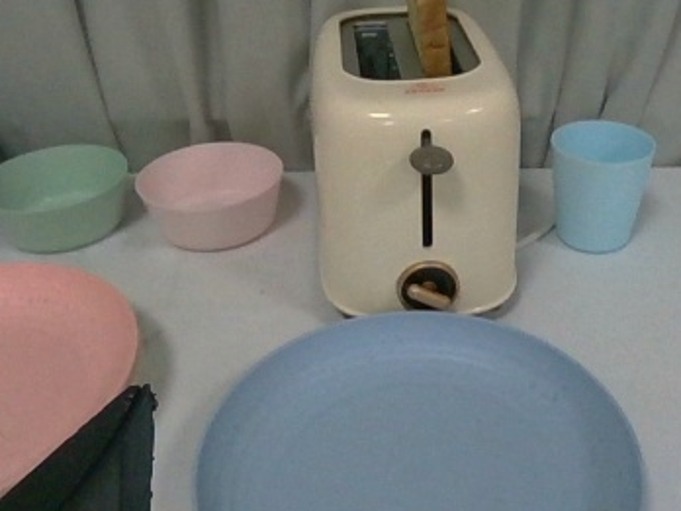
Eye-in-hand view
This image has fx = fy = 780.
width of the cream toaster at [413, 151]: 12.5 cm
